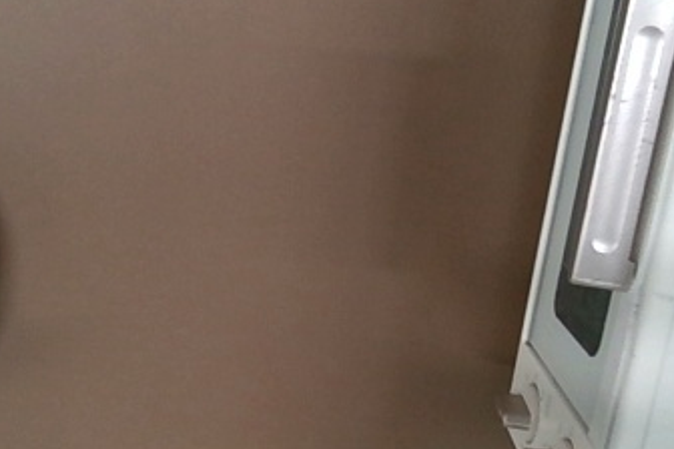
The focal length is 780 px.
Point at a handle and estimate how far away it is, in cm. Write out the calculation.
Position in the image: (656, 13)
Endpoints: (602, 130), (655, 141)
Size in the image = sqrt((655 - 602)**2 + (141 - 130)**2) = 54 px
Physical size ~ 2.3 cm
Distance = focal length * physical size / size in the image = 780 * 2.3 / 54 = 33.2 cm
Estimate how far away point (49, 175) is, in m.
0.536
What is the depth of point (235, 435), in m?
0.575
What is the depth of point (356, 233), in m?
0.542
